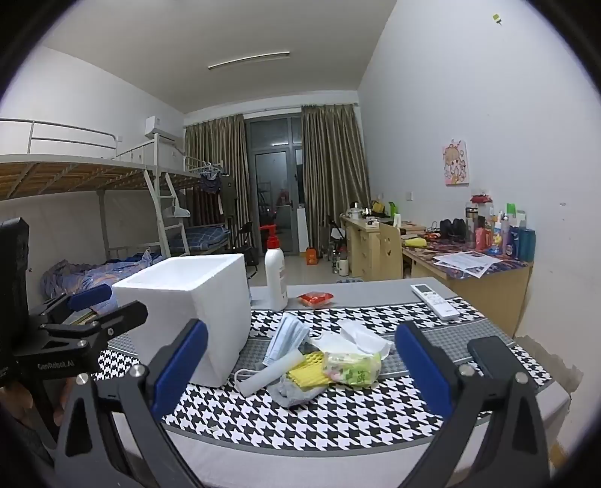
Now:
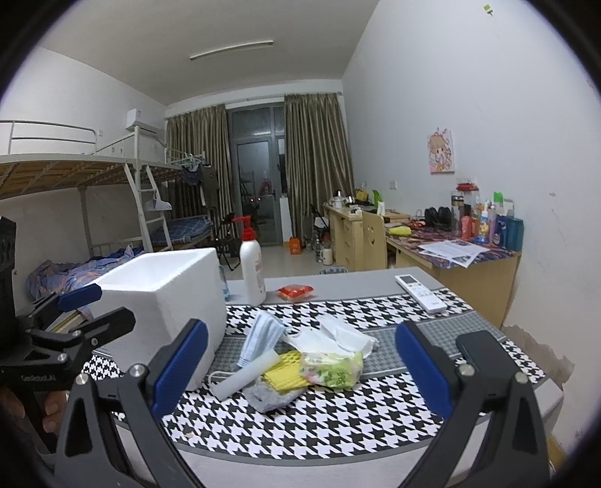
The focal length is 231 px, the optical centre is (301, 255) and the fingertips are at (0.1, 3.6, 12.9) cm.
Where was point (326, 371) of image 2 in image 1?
[348, 369]
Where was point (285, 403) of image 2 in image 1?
[308, 399]
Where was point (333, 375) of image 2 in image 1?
[354, 374]
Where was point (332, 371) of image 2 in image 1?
[353, 370]
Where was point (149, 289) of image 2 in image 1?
[184, 289]
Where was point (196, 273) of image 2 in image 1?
[226, 276]
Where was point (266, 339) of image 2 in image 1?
[292, 339]
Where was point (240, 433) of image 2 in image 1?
[265, 426]
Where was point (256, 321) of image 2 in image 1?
[282, 323]
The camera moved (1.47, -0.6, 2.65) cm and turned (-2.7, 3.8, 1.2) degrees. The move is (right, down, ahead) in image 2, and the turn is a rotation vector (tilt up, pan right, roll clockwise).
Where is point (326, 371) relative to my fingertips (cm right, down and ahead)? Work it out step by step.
Match in image 1: (348, 369)
Lens distortion: too large to triangulate
Depth ≈ 25.9 cm
Right of the camera ≈ 3.2 cm
Down from the camera ≈ 14.4 cm
Offset = (right, down, depth) - fingertips = (3.2, 14.4, 25.9) - (0.1, 3.6, 12.9) = (3.1, 10.8, 13.0) cm
Between the fingers? no
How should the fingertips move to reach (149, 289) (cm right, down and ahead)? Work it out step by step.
Match in image 1: (184, 289)
Lens distortion: too large to triangulate
Depth ≈ 22.0 cm
Right of the camera ≈ -17.3 cm
Down from the camera ≈ 3.9 cm
Offset = (right, down, depth) - fingertips = (-17.3, 3.9, 22.0) - (0.1, 3.6, 12.9) = (-17.4, 0.3, 9.1) cm
Between the fingers? no
